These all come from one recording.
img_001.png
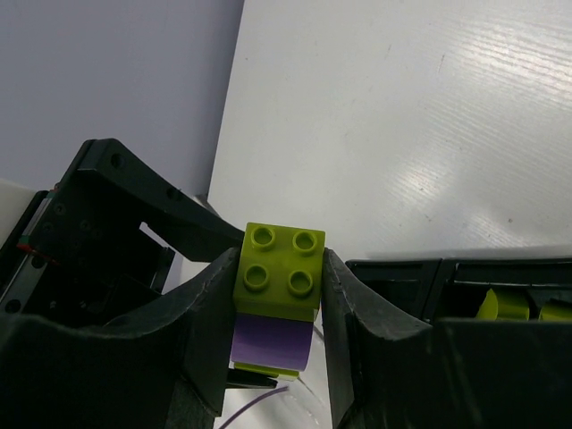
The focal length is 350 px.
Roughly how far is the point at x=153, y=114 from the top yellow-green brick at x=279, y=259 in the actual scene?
About 22.9in apart.
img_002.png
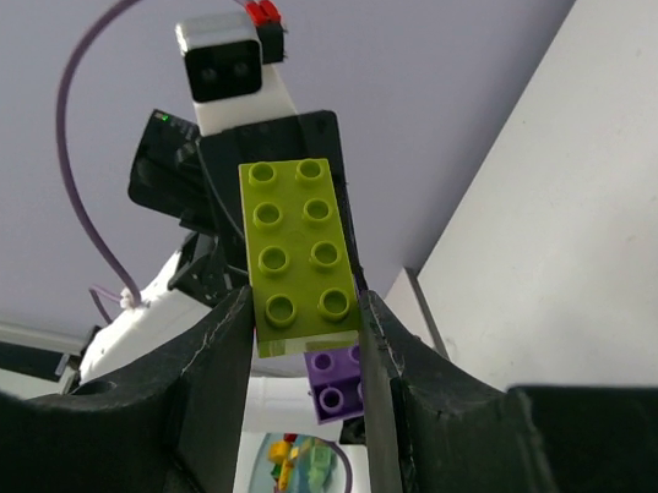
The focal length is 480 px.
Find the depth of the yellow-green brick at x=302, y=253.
Maybe 5.9in.
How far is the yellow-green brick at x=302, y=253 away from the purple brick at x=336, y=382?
~2.8in
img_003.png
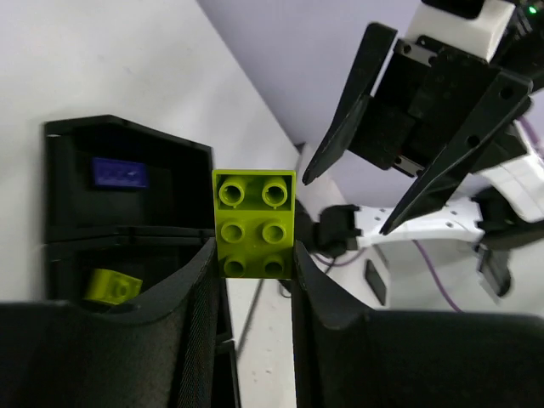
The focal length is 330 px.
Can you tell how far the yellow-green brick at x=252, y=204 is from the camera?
It's 5.2in away.
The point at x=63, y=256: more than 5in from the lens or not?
Yes
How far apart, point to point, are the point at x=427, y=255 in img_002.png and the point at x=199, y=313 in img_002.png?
19.9in
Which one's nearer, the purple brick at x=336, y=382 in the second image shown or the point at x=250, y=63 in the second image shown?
The purple brick at x=336, y=382 in the second image shown is the nearer one.
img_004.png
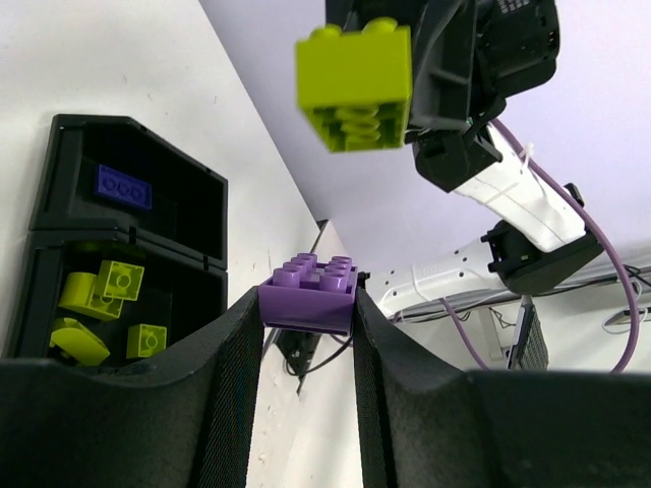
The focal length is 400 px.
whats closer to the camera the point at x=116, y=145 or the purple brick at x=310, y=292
The purple brick at x=310, y=292 is in front.
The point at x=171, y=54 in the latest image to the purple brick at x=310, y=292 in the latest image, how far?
The distance is about 22.8in.
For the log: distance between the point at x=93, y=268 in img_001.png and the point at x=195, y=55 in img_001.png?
The distance is about 21.2in.
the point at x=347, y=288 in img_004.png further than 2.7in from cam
Yes
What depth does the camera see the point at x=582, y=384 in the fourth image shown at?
Around 1.3in.
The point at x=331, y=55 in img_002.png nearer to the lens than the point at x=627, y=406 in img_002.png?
No
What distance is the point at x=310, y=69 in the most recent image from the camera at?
Close to 4.2in.
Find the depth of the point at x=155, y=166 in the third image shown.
About 17.5in from the camera.
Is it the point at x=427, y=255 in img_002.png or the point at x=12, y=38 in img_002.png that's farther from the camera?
The point at x=427, y=255 in img_002.png sits farther back.
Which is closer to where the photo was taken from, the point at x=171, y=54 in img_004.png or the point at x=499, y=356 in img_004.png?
The point at x=171, y=54 in img_004.png.
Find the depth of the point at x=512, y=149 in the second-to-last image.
Looks like 12.9in.
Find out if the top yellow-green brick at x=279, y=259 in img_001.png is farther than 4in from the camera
Yes
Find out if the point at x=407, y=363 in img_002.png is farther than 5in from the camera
No
